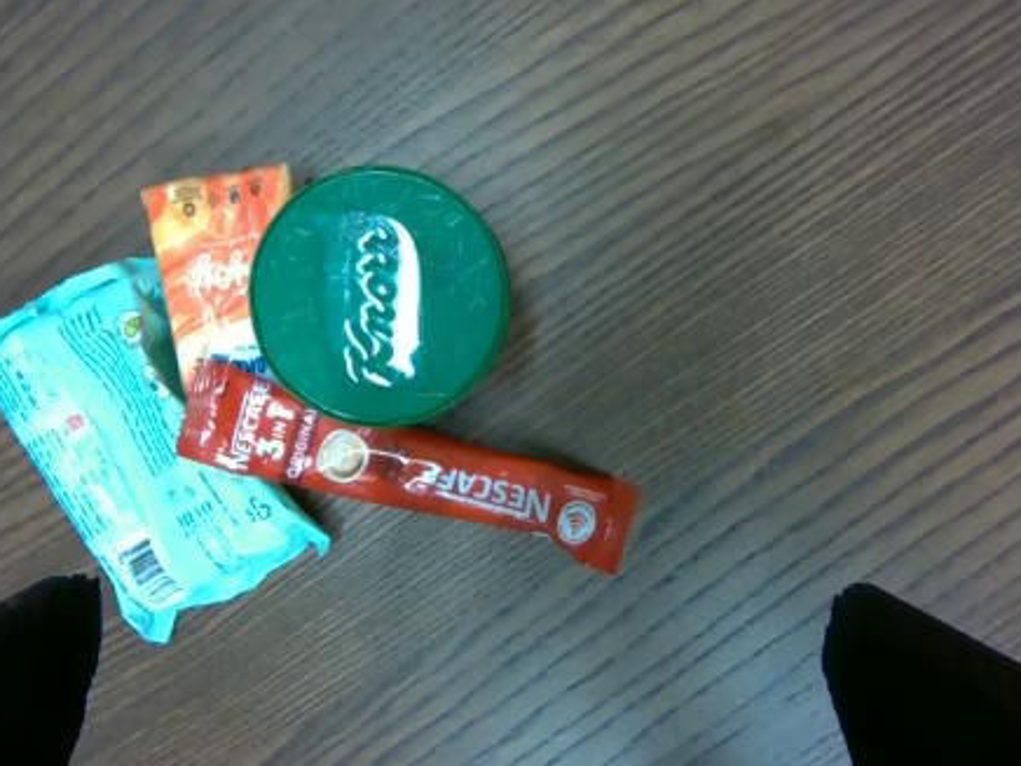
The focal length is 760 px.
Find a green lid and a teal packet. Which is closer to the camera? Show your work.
Green lid: at (375, 282), depth ≈ 19.1 cm
Teal packet: at (188, 530), depth ≈ 26.0 cm
Comparison: 19.1 < 26.0
Closer: green lid
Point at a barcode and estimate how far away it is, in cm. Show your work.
Location: (148, 575)
Edges: (131, 547), (166, 600)
Apparent size = sqrt((166 - 131)^2 + (600 - 547)^2) = 64 px
Real size ≈ 2.2 cm
Distance = focal length * real size / apparent size = 760 * 2.2 / 64 = 26.1 cm
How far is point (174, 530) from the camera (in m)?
0.260
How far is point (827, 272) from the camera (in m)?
0.266
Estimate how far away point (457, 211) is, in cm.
18.6
